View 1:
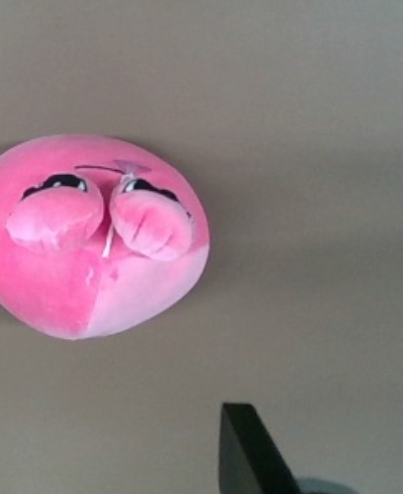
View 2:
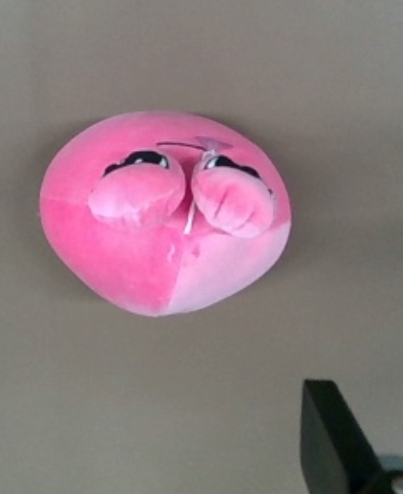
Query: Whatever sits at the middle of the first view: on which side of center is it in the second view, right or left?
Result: right
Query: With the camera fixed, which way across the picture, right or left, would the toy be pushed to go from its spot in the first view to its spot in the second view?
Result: right
